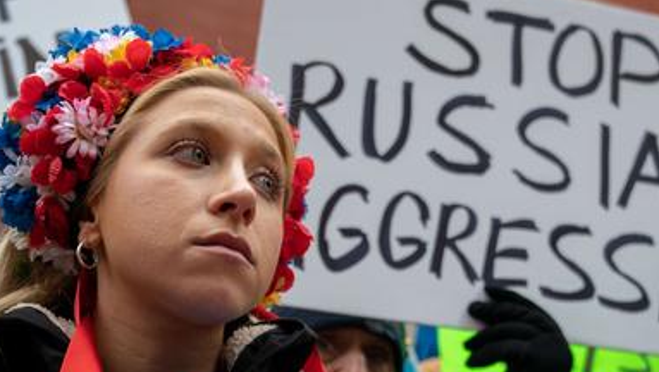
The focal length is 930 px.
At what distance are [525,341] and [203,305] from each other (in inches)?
34.1

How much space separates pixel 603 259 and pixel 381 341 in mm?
574

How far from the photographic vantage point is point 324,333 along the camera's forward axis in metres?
2.30

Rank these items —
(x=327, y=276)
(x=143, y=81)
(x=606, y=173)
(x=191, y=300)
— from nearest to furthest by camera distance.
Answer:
1. (x=191, y=300)
2. (x=143, y=81)
3. (x=327, y=276)
4. (x=606, y=173)

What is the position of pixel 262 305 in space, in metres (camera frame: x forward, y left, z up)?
(1.54, 0.11, -0.20)

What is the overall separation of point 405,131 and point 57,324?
1.11 metres

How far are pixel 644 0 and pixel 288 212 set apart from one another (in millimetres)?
3572

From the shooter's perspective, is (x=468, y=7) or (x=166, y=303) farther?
(x=468, y=7)

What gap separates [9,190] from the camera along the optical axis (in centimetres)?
147

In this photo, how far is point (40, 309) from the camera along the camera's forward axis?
1.27 m

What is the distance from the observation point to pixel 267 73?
7.08 feet

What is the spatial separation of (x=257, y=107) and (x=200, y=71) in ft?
0.36

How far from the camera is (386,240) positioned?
2.02m

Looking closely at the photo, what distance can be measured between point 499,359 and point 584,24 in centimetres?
105

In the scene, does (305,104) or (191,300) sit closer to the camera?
(191,300)

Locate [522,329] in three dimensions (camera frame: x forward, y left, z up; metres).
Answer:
(1.86, -0.38, -0.29)

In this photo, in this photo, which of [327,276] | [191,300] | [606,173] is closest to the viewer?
[191,300]

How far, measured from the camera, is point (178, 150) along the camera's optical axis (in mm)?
1298

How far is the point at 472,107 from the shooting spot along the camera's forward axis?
2.27 meters

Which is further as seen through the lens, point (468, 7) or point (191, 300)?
point (468, 7)

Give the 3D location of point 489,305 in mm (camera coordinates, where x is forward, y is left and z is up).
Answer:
(1942, -333, -250)

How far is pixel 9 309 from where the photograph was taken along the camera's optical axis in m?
1.32

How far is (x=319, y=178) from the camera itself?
2.09 metres
